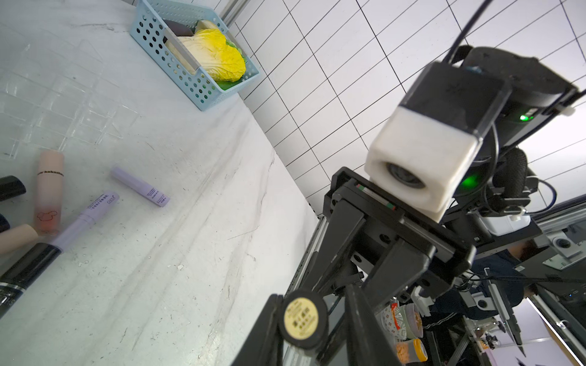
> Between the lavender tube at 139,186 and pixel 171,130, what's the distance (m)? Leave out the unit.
0.140
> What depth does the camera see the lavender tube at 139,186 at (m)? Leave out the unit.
0.304
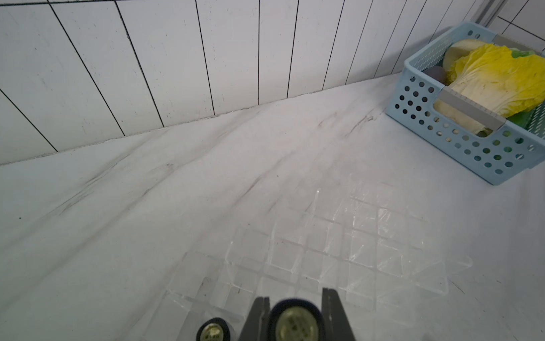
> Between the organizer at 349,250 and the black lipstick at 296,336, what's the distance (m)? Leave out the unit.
0.186
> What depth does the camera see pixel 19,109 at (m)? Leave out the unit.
0.259
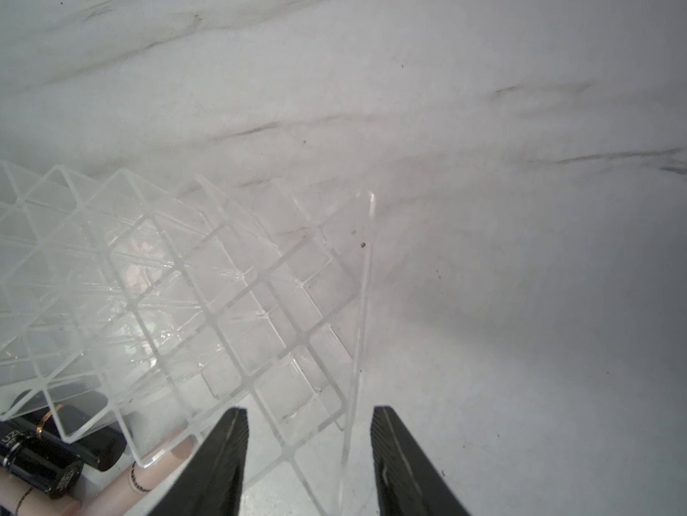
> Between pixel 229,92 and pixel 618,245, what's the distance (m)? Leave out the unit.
0.252
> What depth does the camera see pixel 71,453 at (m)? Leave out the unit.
0.159
